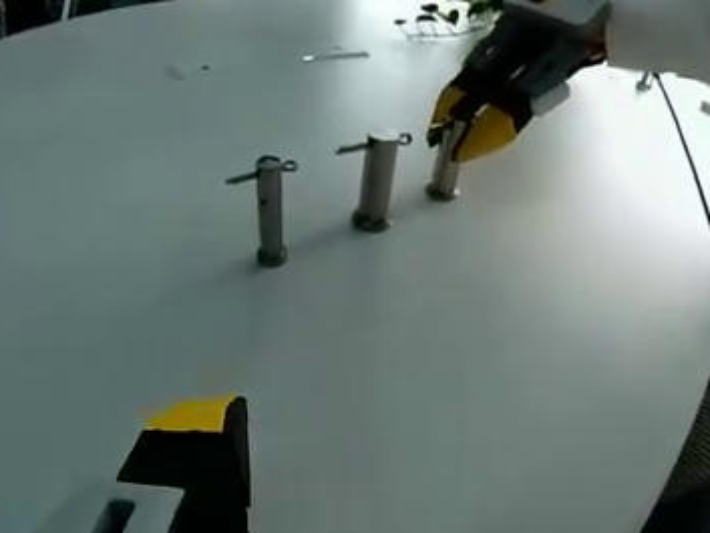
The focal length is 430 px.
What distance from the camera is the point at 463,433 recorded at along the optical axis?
0.588ft

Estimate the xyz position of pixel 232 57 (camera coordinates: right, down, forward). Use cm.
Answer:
(-18.5, -27.1, 51.9)

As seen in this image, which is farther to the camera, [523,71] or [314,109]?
[314,109]

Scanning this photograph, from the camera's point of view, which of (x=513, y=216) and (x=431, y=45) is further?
(x=431, y=45)

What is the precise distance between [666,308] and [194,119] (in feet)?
1.43

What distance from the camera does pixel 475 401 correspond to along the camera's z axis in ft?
0.63

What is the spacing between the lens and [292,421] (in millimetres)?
180

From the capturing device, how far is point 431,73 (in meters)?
0.56

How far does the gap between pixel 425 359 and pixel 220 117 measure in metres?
0.30

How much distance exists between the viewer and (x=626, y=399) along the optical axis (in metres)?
0.19

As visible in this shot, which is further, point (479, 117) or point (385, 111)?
point (385, 111)

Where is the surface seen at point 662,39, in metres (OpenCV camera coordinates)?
(0.227, -0.176, 0.229)

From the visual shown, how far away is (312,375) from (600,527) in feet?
0.49

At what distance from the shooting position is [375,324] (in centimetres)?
22.4

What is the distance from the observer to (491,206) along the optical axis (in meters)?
0.32

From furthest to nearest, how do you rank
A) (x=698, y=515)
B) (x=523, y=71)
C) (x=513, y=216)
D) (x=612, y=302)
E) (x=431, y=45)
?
(x=431, y=45), (x=513, y=216), (x=523, y=71), (x=612, y=302), (x=698, y=515)

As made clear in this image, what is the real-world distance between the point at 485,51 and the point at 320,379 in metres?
0.27

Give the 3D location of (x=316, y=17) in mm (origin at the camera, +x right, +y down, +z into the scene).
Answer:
(-108, -499, 771)

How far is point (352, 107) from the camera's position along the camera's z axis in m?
0.43

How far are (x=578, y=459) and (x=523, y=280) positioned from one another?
0.12m

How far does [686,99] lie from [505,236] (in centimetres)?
107.7

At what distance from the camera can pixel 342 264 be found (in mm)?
255

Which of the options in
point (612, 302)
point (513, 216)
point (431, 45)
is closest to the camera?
point (612, 302)
